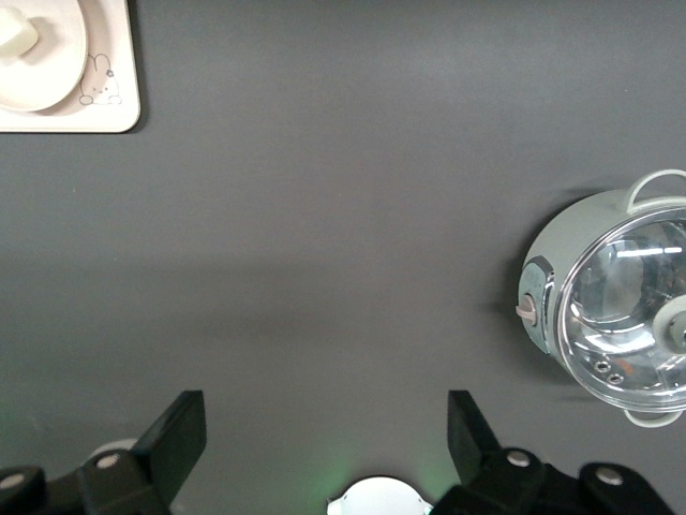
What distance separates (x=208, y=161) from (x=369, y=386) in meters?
0.410

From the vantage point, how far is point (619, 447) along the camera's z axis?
0.643 meters

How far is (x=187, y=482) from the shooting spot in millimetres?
728

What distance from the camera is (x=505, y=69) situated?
1.664ft

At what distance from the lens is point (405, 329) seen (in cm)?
61.5

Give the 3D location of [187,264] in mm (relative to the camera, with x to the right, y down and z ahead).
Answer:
(-235, 8, 613)

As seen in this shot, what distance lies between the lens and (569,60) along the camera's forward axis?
499 millimetres

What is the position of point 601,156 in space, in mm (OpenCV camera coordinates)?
(328, -132, 526)

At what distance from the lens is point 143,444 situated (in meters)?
0.117

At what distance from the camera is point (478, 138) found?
0.532 m

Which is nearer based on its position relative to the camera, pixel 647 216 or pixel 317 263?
pixel 647 216

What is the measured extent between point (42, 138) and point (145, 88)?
173 mm

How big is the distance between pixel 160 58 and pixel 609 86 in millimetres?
568

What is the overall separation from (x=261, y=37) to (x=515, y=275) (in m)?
0.461

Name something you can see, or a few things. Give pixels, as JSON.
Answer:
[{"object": "bun", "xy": [16, 32]}]

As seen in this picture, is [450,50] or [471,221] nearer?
[450,50]

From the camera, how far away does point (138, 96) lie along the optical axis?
55.0cm

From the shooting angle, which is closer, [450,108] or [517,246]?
[450,108]
